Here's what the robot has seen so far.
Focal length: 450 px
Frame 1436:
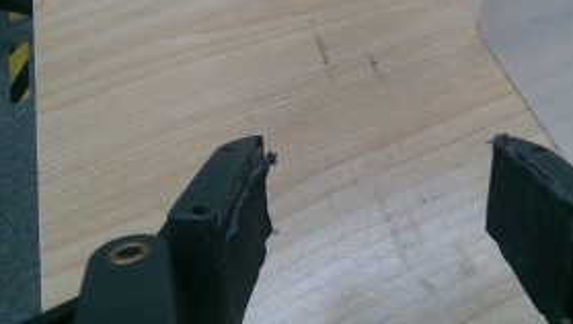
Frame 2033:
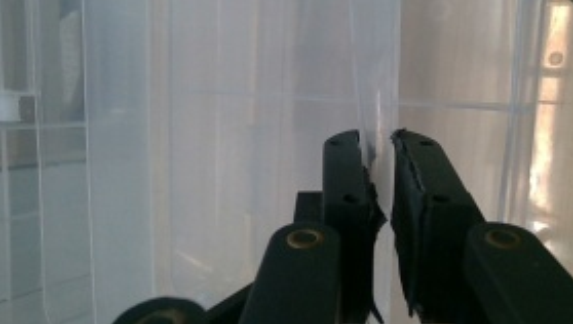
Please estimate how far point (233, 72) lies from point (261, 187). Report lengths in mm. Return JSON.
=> {"answer_mm": 57}
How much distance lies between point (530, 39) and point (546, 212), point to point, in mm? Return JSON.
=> {"answer_mm": 96}
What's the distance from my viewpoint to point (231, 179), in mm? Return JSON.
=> {"answer_mm": 230}
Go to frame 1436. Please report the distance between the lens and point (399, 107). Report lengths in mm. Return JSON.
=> {"answer_mm": 195}
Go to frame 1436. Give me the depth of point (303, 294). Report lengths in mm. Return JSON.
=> {"answer_mm": 173}
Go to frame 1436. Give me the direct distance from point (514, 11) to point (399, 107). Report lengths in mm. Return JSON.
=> {"answer_mm": 61}
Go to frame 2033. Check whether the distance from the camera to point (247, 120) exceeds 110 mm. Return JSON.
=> {"answer": true}
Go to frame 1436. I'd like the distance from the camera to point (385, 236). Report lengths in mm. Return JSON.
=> {"answer_mm": 173}
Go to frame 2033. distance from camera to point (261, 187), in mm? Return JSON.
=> {"answer_mm": 217}
